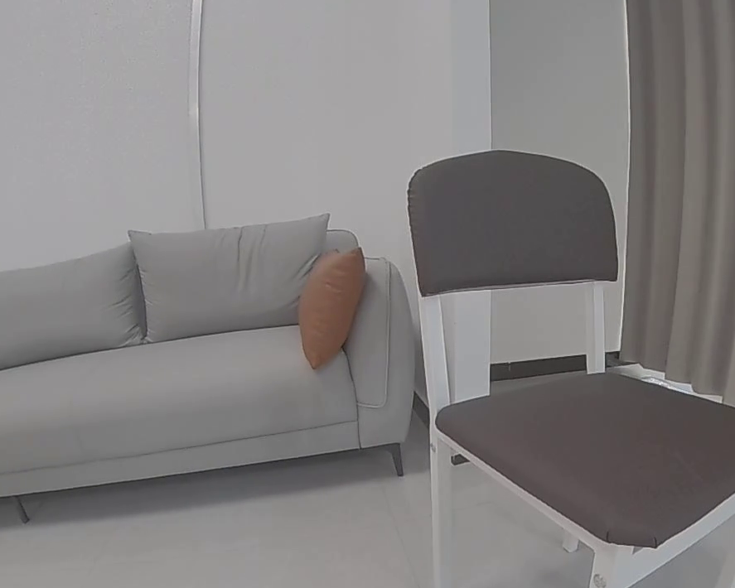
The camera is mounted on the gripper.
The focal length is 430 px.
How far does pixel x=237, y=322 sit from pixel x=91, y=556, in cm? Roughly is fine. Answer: 90 cm.
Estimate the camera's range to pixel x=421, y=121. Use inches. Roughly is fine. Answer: 60 in.
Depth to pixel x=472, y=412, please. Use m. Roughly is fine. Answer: 0.57 m.
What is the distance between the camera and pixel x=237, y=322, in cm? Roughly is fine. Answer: 158 cm.
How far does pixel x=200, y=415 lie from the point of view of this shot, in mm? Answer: 1086 mm.
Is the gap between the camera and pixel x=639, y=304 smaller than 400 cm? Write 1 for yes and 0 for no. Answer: 1
